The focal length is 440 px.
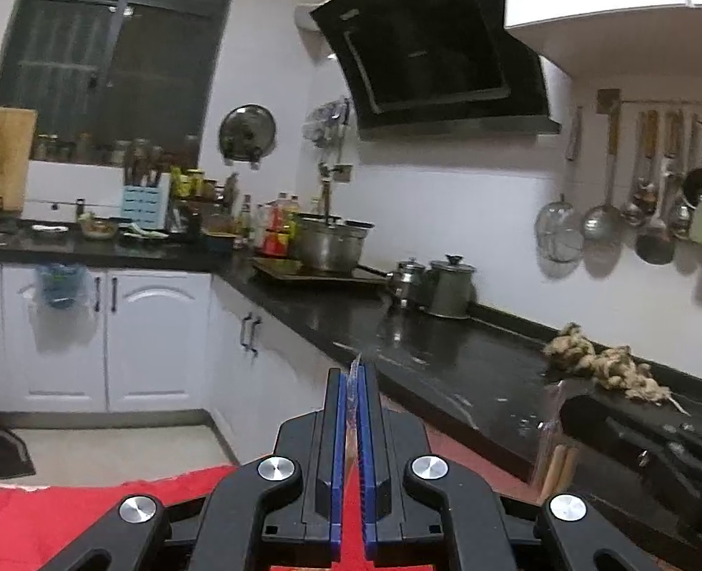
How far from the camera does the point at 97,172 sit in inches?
68.87

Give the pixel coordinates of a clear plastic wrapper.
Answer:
(355,364)

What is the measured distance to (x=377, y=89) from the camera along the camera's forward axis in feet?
4.919

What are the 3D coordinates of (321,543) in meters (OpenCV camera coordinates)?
(-0.005, 0.042, 0.063)

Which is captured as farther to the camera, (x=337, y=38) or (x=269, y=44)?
(x=269, y=44)

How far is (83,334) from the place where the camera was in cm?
138.2

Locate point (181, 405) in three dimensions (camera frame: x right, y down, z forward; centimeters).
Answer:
(-69.1, 49.1, 166.2)

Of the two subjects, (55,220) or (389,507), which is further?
(55,220)

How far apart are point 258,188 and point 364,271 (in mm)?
906

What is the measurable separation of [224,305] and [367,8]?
1.132 meters

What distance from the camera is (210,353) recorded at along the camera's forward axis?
164.1 cm

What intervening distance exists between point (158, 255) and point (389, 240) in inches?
33.90

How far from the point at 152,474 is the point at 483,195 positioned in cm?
144.2

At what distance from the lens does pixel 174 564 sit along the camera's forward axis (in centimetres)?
6.1

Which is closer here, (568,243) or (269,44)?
(568,243)

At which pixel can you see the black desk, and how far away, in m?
[452, 353], 0.906 m

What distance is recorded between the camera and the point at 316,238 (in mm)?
1428

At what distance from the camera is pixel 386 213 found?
5.495 feet

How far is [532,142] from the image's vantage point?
1.123m
